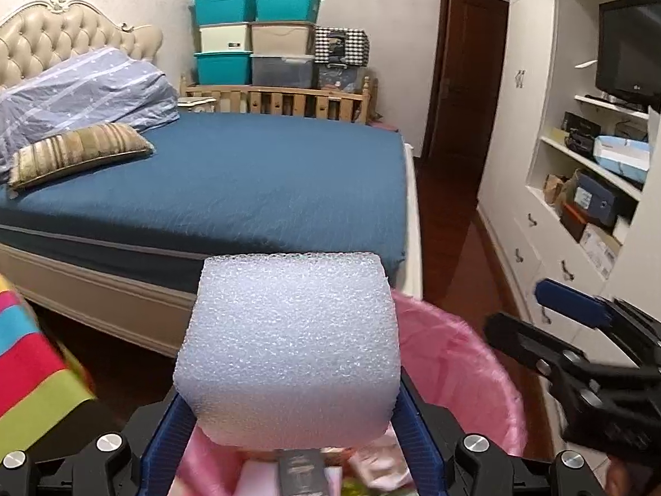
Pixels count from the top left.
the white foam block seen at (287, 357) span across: 6 cm
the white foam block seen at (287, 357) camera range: 9 cm
